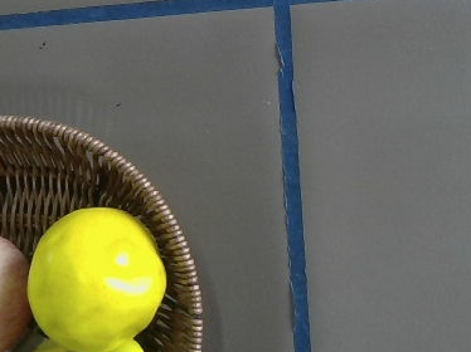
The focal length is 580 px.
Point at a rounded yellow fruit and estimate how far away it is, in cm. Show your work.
Location: (97, 275)
Edges: (63, 216), (125, 340)
Span in pixels = sqrt((125 - 63)^2 + (340 - 216)^2) = 139 px
Real span: about 7.4 cm
Depth = focal length * real span / span in pixels = 580 * 7.4 / 139 = 30.9 cm
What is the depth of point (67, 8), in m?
0.380
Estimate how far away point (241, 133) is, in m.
0.364
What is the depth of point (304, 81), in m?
0.360
